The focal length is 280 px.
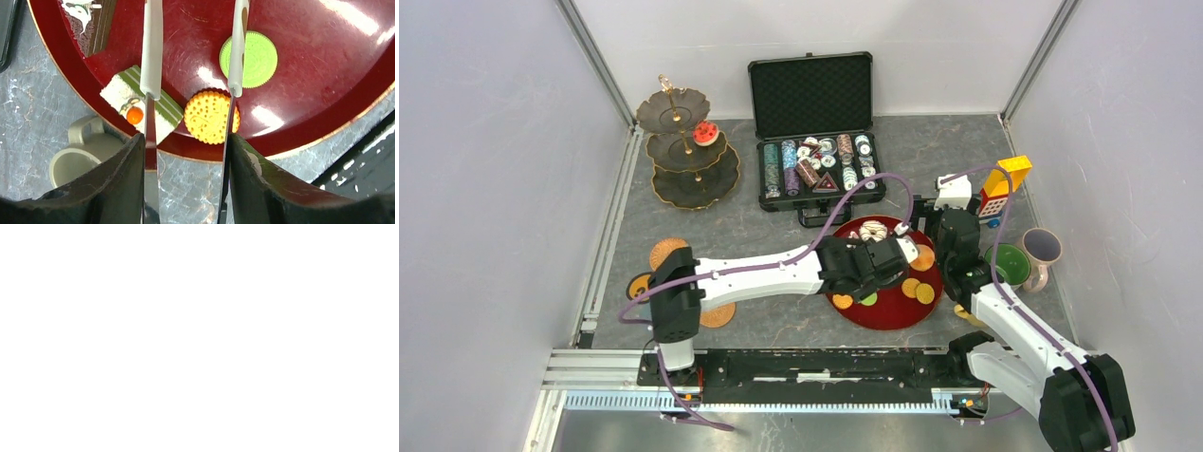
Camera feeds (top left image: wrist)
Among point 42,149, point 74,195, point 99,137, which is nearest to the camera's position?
point 74,195

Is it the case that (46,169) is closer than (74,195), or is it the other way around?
(74,195)

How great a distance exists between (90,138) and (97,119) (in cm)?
2.1

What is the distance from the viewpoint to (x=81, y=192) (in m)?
0.073

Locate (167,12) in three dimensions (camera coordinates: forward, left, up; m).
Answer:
(0.224, 0.025, 0.082)

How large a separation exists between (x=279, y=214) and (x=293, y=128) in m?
0.182

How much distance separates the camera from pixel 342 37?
0.670 feet

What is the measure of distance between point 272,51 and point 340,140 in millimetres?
99

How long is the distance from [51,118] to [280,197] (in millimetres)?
291

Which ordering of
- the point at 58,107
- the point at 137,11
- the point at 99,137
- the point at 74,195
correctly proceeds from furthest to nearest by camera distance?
the point at 58,107
the point at 99,137
the point at 137,11
the point at 74,195

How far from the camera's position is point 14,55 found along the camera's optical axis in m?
0.275

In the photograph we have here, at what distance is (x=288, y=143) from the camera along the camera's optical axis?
226 millimetres

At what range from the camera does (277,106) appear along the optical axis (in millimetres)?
233

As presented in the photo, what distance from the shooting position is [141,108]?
21.7 centimetres

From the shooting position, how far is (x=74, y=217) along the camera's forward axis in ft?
0.172

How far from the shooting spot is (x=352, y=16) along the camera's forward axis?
7.80 inches

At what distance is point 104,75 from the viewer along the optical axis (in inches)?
10.16

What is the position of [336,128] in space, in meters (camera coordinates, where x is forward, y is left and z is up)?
(0.207, -0.103, -0.012)

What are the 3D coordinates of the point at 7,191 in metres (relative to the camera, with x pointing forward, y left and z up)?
(0.354, 0.248, -0.104)

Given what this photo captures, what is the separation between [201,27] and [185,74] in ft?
0.138

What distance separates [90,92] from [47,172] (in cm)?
14.3

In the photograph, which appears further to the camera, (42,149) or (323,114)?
(42,149)

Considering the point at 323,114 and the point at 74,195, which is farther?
the point at 323,114
